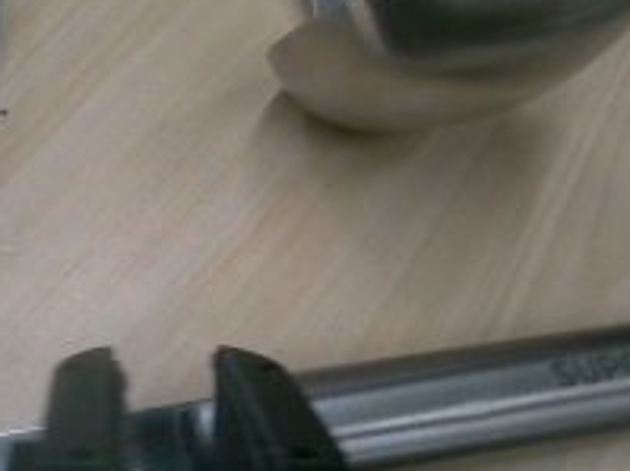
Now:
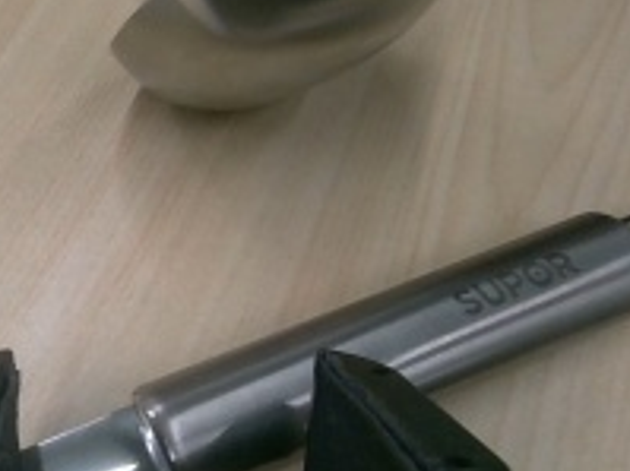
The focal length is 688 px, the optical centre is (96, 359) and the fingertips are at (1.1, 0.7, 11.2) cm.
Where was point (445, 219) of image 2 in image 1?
[540, 274]
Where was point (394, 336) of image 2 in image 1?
[479, 385]
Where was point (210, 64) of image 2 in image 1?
[366, 83]
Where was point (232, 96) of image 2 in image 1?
[374, 118]
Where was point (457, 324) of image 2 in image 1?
[542, 387]
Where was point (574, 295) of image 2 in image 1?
out of view
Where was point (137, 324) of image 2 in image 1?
[236, 307]
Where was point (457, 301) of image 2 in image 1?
[552, 370]
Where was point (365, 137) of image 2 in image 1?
[478, 182]
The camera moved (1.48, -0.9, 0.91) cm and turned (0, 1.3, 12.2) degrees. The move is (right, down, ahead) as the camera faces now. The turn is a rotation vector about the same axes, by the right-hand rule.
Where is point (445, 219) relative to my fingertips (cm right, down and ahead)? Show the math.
Match in image 1: (540, 274)
Lens distortion: small
With the camera's turn undone = (540, 274) rotated by (0, -1.3, -12.2) degrees = (491, 186)
Shift in x = 491 - 445 = 46 px
Pixels from centre = 491 - 96 = 395 px
Depth = (focal length * move right - pixels from centre * move ahead) / shift = (688 * 1.48 - 395 * 0.91) / 46 = (1018.24 - 359.45) / 46 = 658.79 / 46 = 14.3 cm
Right of the camera = (x - centre x) * depth / focal length = (445 - 96) * 14.3 / 688 = 7.3 cm
Down from the camera = (y - centre y) * depth / focal length = (219 - 359) * 14.3 / 688 = -2.9 cm
Offset = (right, down, depth) - fingertips = (7.3, -2.9, 14.3) - (1.1, 0.7, 11.2) = (6.2, -3.6, 3.1) cm
Would closing now pinch that exact spot? no
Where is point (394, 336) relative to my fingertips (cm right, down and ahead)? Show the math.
Match in image 1: (479, 385)
Lens distortion: small
With the camera's turn undone = (479, 385) rotated by (0, -1.3, -12.2) degrees = (456, 306)
Shift in x = 456 - 394 = 62 px
Pixels from centre = 456 - 96 = 360 px
Depth = (focal length * move right - pixels from centre * move ahead) / shift = (688 * 1.48 - 360 * 0.91) / 62 = (1018.24 - 327.6) / 62 = 690.64 / 62 = 11.1 cm
Right of the camera = (x - centre x) * depth / focal length = (394 - 96) * 11.1 / 688 = 4.8 cm
Down from the camera = (y - centre y) * depth / focal length = (336 - 359) * 11.1 / 688 = -0.4 cm
Offset = (right, down, depth) - fingertips = (4.8, -0.4, 11.1) - (1.1, 0.7, 11.2) = (3.7, -1.1, -0.1) cm
Would closing now pinch that exact spot? maybe
